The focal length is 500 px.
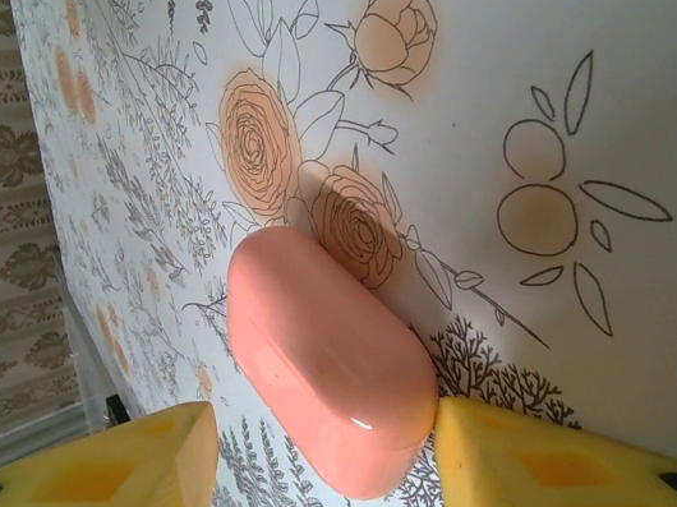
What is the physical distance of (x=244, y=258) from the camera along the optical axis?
0.110 m

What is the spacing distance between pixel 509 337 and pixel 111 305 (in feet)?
1.076

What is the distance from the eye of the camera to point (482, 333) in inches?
3.47

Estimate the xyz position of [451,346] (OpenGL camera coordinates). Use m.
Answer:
(0.021, -0.017, -0.095)

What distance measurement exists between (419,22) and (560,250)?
1.65 inches

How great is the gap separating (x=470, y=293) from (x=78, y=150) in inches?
11.56

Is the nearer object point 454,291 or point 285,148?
point 454,291

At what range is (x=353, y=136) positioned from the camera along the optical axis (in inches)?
3.91

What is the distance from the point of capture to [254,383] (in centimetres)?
12.0

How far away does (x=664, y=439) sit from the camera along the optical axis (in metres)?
0.068

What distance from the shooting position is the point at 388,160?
94mm

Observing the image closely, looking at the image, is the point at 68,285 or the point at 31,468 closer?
the point at 31,468

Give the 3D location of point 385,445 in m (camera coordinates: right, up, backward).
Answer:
(0.008, -0.034, -0.090)

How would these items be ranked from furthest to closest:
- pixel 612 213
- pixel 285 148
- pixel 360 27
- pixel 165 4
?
pixel 165 4 > pixel 285 148 > pixel 360 27 > pixel 612 213

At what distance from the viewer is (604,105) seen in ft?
0.202

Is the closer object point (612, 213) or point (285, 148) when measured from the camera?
point (612, 213)

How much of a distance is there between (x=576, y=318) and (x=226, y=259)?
4.64 inches

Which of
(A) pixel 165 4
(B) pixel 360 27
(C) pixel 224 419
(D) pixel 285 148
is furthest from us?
(C) pixel 224 419

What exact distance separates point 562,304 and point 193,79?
12.3 cm

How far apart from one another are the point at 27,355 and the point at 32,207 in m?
0.212

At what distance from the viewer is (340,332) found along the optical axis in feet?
0.307

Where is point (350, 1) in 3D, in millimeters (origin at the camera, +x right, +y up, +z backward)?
(2, 46, -89)

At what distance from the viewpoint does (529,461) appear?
0.237 ft
